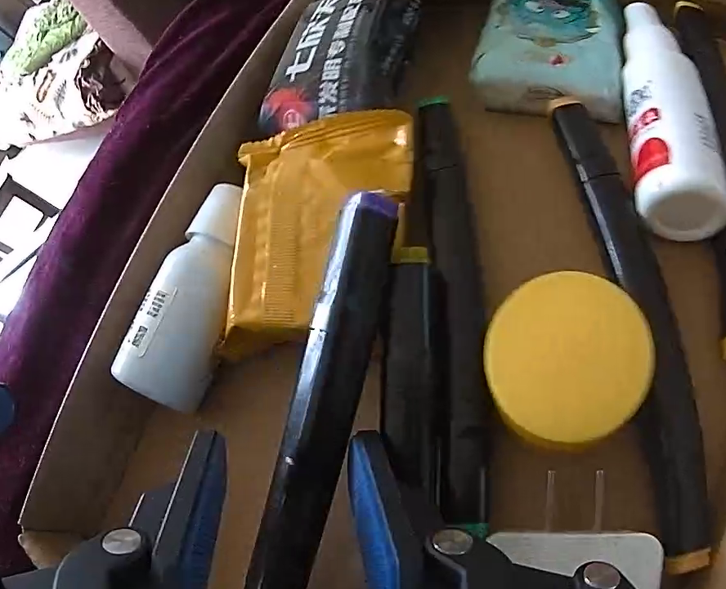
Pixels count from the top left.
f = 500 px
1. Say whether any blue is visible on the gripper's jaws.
Yes, the gripper's jaws have blue on them.
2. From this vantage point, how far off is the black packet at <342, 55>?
15.4 cm
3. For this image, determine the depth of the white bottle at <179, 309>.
14.1 cm
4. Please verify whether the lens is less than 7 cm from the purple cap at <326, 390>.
No
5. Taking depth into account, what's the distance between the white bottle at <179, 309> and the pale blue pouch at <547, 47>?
14.6 cm
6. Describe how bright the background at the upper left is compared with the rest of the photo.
The background at the upper left is brighter and partly washed out, while the rest is more dimly lit.
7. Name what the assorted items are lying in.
An open cardboard box
